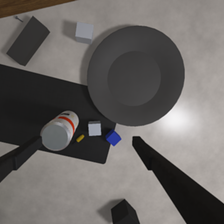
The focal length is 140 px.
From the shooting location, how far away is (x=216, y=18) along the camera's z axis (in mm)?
373

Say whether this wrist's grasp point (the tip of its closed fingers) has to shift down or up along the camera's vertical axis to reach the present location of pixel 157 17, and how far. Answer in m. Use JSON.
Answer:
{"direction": "up", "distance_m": 0.255}

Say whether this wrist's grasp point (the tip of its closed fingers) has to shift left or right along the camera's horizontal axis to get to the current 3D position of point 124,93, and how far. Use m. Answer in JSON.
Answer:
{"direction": "right", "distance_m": 0.053}

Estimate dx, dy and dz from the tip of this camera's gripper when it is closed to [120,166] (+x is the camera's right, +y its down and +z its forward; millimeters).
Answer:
(46, 126, 274)

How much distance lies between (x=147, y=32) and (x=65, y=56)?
201 millimetres

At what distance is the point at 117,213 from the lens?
39.6 cm

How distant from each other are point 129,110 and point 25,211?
0.42m

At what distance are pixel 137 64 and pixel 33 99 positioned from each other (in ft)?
0.91

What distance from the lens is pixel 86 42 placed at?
0.33 metres

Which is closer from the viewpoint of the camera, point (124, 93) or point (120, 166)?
point (124, 93)

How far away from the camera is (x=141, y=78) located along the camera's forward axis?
1.213ft

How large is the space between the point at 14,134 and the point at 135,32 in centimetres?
39.9

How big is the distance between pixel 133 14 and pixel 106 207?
52.5 centimetres

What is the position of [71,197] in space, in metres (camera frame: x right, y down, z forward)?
(-0.118, 0.248, 0.405)

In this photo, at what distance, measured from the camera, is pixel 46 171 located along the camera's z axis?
383 millimetres

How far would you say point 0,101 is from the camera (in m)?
0.34

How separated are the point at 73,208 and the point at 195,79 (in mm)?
495

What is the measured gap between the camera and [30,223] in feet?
1.32

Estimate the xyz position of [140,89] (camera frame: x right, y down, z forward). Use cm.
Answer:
(7.1, -5.7, 37.4)

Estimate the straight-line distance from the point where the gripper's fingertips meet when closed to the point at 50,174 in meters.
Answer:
0.33

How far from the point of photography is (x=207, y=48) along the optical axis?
15.07 inches

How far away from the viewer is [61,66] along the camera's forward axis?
0.34m

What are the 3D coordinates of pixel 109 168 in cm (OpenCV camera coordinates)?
(-0.7, 16.0, 40.4)
